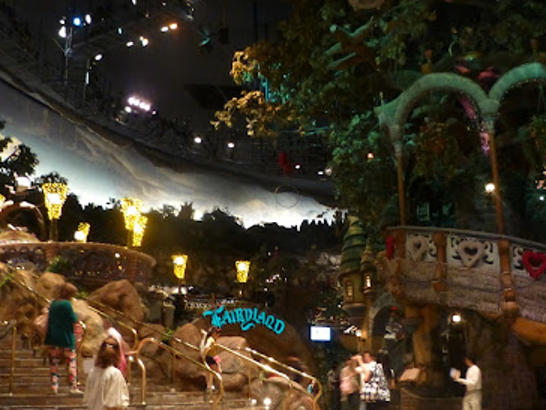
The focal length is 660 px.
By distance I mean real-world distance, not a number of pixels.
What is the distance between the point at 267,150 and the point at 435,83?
29.2m

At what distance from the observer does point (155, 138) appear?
39.7 m

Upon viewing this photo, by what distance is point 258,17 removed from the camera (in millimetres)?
30532

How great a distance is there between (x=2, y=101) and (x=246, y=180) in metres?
17.3

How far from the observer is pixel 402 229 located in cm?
1396

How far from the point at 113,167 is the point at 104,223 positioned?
5.33 meters

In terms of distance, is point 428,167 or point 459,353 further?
point 459,353

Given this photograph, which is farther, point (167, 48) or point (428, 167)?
point (167, 48)

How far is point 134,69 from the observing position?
3837cm

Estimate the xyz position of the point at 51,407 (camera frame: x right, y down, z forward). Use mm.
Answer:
(-2991, 2743, 9008)

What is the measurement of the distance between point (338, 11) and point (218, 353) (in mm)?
8980

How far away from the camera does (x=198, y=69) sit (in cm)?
3918

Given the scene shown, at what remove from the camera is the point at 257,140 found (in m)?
44.2

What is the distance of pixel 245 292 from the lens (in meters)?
33.1

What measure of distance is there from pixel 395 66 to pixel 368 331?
29.9 feet

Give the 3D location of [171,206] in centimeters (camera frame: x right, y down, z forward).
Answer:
(-611, 10, 4040)

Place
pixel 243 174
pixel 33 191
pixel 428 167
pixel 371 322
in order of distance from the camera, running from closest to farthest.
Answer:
pixel 428 167 < pixel 371 322 < pixel 33 191 < pixel 243 174

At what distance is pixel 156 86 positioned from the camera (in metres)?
39.8

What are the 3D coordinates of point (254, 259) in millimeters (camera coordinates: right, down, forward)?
(-972, 2836, 34763)

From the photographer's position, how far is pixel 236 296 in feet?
117

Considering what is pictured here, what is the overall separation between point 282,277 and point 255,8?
41.6 feet

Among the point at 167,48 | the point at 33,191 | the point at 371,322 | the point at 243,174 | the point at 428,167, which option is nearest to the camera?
the point at 428,167

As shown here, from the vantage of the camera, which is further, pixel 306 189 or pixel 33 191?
pixel 306 189
